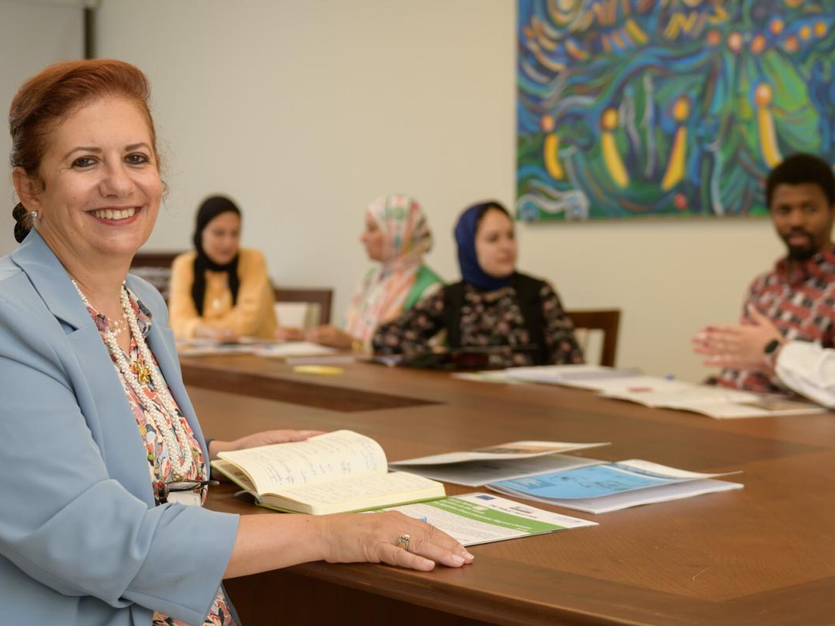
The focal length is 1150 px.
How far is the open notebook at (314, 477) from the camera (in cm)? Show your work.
Edge pixels: (211, 461), (445, 495)
True span ≈ 31.6 cm
Apparent span = √((445 - 211)² + (495 - 461)²) = 236 px
Distance = focal length · true span / apparent span = 1150 · 31.6 / 236 = 154.0 cm
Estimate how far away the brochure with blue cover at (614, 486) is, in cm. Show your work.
Edge pixels: (486, 484), (741, 488)
True span ≈ 34.7 cm
Apparent span = √((741 - 486)² + (488 - 484)²) = 255 px
Distance = focal length · true span / apparent span = 1150 · 34.7 / 255 = 156.5 cm
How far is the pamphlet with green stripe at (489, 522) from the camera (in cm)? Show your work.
Edge pixels: (381, 510), (597, 524)
True span ≈ 26.3 cm
Apparent span = √((597 - 381)² + (524 - 510)²) = 216 px
Distance = focal length · true span / apparent span = 1150 · 26.3 / 216 = 140.0 cm
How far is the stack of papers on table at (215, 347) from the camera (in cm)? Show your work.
Edge pixels: (177, 344), (265, 344)
True span ≈ 30.2 cm
Apparent span = 265 - 177 = 88 px
Distance = focal length · true span / apparent span = 1150 · 30.2 / 88 = 394.7 cm
